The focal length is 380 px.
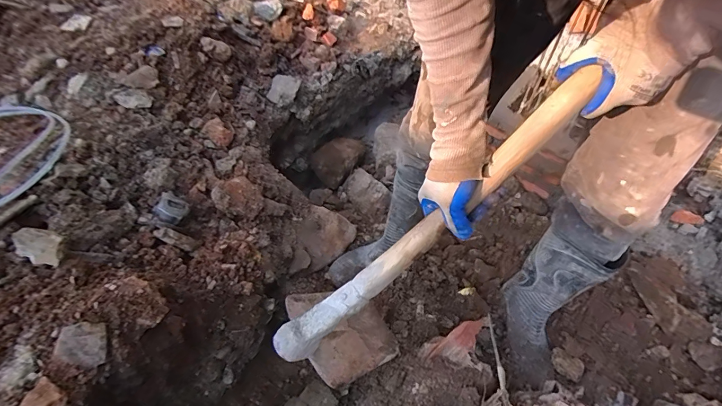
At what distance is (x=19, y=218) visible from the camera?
64.8 centimetres

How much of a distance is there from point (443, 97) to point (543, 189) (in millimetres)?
833

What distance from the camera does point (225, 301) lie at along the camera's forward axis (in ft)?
2.253

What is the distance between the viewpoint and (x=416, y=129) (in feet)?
2.081

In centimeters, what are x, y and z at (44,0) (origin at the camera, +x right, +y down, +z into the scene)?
(-97.1, -62.3, 115.8)

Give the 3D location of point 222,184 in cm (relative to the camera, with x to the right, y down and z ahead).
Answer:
(-28.9, -3.8, 78.8)

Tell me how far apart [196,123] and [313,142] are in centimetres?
39.6

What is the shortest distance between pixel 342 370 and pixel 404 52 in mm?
1106

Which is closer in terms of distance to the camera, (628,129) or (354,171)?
(628,129)

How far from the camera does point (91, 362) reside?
0.495m

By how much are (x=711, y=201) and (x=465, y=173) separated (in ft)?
3.707

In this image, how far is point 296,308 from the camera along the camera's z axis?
646 mm

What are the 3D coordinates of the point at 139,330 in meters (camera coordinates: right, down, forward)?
(-0.321, 0.185, 0.546)

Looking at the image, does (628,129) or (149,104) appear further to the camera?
(149,104)

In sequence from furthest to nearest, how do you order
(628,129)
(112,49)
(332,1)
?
(332,1) > (112,49) > (628,129)

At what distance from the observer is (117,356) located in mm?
516

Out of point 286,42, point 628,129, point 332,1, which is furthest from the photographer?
point 332,1

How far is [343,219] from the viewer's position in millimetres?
1003

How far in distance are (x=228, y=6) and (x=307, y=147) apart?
0.471 m

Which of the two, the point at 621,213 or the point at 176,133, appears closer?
the point at 621,213

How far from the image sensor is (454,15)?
397mm

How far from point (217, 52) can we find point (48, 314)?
2.433ft

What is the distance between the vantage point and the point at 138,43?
98.0 centimetres
